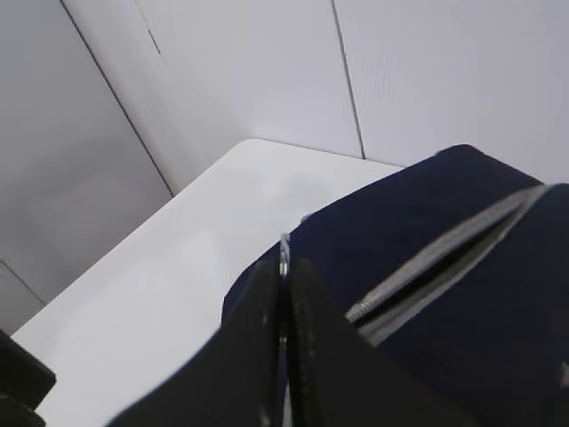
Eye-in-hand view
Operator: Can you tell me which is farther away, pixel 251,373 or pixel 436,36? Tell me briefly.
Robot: Ranking pixel 251,373 and pixel 436,36 by depth, the farther comes out as pixel 436,36.
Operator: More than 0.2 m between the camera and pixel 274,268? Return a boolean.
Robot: false
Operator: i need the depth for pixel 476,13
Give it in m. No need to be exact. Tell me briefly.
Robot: Pixel 476,13 appears at a camera distance of 0.43 m.
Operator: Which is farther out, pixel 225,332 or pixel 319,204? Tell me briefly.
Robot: Ranking pixel 225,332 and pixel 319,204 by depth, the farther comes out as pixel 319,204.
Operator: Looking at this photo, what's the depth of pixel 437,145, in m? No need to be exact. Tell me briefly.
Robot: Measured from the camera, pixel 437,145 is 0.56 m away.
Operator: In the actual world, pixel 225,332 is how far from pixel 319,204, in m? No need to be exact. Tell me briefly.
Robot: The Euclidean distance from pixel 225,332 to pixel 319,204 measures 0.52 m.
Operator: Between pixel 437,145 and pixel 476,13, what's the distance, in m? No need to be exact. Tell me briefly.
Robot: Straight-line distance, pixel 437,145 to pixel 476,13: 0.17 m.
